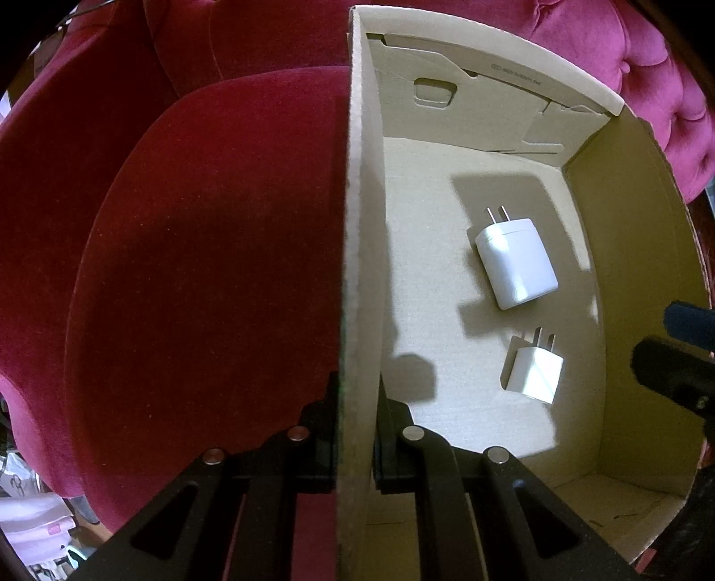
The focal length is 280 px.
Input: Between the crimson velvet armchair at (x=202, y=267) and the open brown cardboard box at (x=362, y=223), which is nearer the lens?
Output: open brown cardboard box
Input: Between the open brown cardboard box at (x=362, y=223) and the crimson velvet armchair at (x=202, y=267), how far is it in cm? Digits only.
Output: 15.2
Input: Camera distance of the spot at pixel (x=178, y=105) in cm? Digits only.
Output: 22.4
